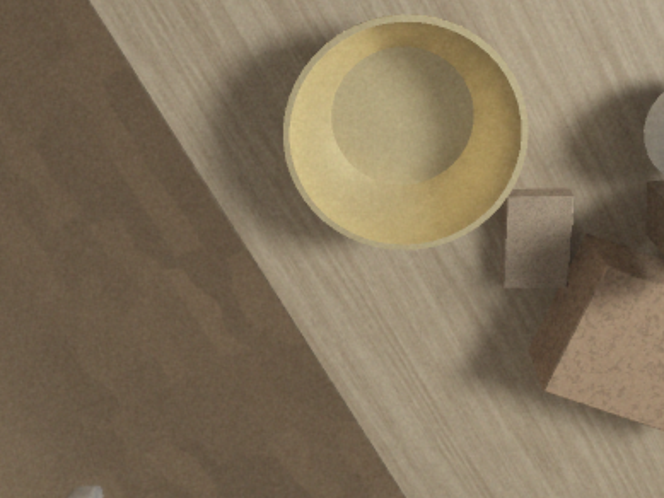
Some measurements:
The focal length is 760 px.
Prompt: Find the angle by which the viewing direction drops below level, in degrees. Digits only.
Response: 66

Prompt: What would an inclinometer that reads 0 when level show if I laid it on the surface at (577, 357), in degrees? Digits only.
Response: 0

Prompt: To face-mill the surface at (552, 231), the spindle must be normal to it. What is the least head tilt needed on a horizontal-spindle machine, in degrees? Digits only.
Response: 90

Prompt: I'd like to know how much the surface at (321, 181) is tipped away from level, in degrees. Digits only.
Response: 67

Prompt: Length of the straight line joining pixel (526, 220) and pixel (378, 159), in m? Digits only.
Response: 0.08

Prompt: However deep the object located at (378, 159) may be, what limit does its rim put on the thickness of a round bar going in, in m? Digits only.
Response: 0.10

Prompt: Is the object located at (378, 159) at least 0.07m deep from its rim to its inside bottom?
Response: No.

